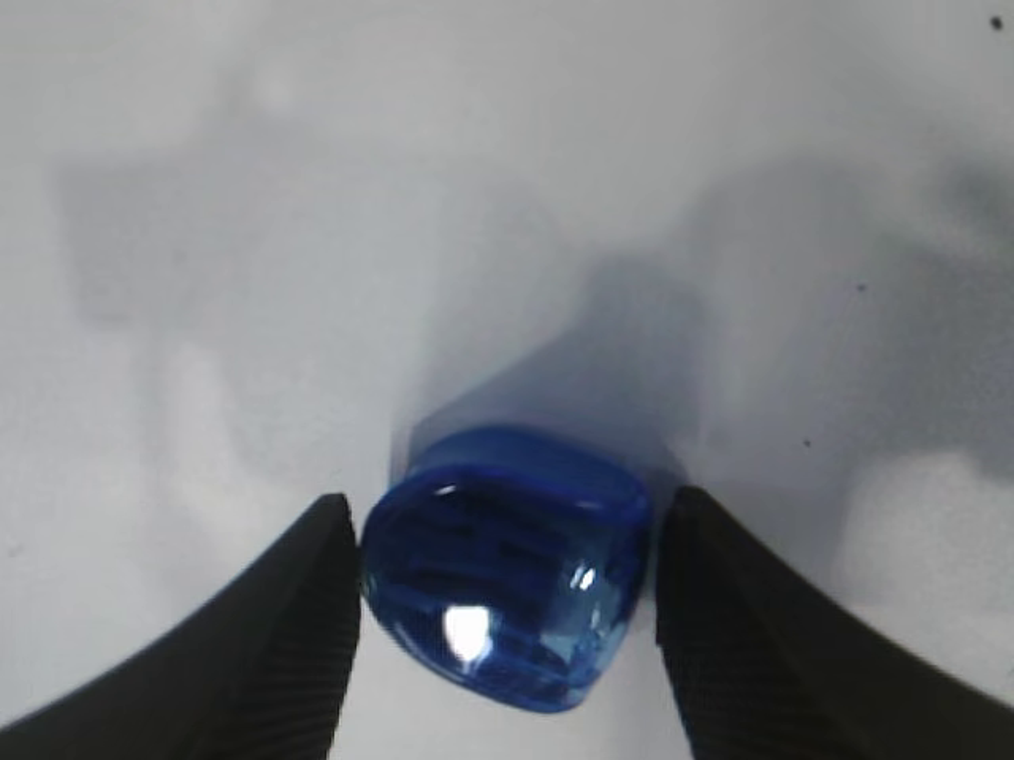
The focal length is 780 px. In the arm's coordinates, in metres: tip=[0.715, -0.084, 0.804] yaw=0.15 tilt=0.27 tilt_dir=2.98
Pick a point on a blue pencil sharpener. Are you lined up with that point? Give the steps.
Blue pencil sharpener: at (504, 553)
Spot straight below the gripper: (502, 512)
Gap right in the image ~ 0.003 m
Gap up in the image ~ 0.001 m
Image right, in the arm's axes = (cos(yaw), sin(yaw)) = (cos(0.15), sin(0.15)) = (0.989, 0.149)
Image up, in the arm's axes = (-sin(yaw), cos(yaw)) = (-0.149, 0.989)
Move = gap right * image right + gap up * image up = 0.003 * (0.989, 0.149) + 0.001 * (-0.149, 0.989) = (0.003, 0.001) m
New position = tip + move = (0.715, -0.084) + (0.003, 0.001) = (0.718, -0.083) m
Distance to move = sqrt(0.003**2 + 0.001**2) = 0.003 m
Lined up (within 0.02 m)? 0.003 < 0.02, so yes
